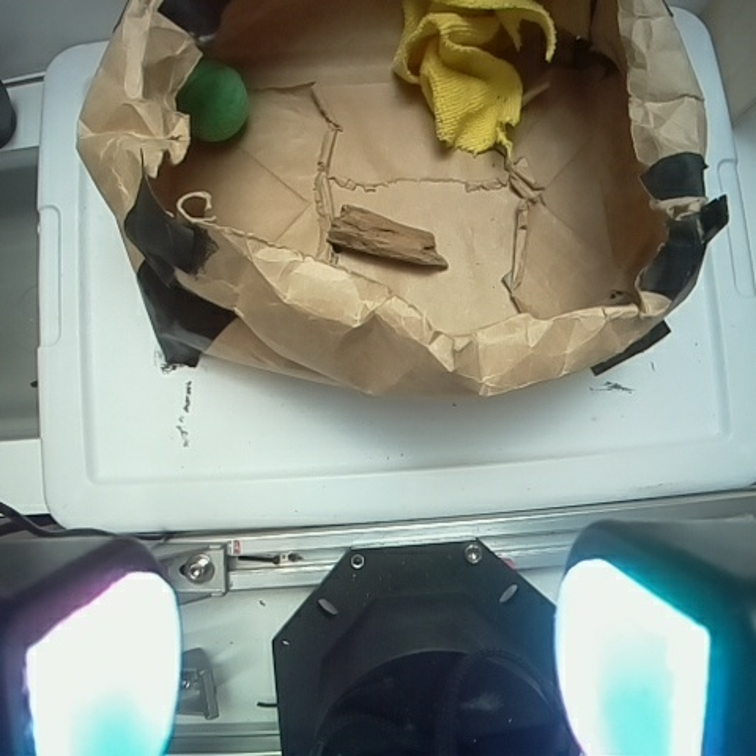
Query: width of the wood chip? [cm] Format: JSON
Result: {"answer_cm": 2.3}
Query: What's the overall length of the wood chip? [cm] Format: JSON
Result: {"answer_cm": 6.0}
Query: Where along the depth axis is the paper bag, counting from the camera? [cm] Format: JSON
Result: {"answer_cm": 18.0}
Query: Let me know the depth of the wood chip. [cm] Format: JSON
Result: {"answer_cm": 28.3}
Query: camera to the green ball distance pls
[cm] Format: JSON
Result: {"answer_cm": 26.5}
